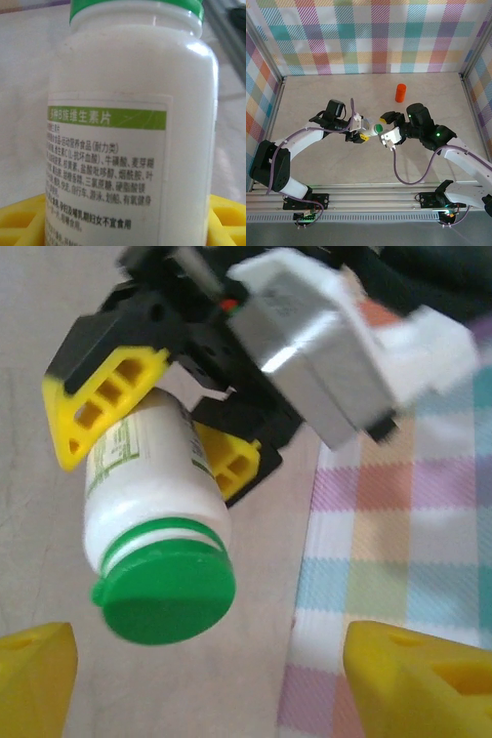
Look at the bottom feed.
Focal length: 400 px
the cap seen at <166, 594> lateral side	Left.
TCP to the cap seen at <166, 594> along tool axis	0.024 metres.
